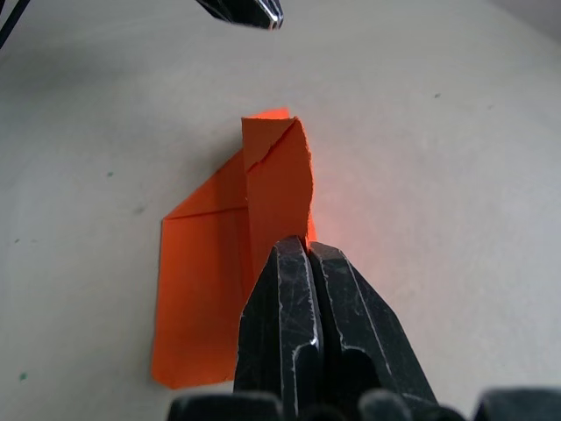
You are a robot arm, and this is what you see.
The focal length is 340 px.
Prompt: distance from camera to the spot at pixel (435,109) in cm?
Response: 19.3

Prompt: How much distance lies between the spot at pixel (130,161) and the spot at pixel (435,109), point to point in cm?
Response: 17.7

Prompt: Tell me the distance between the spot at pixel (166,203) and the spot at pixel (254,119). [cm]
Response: 6.7

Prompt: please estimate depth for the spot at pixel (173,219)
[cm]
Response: 17.1

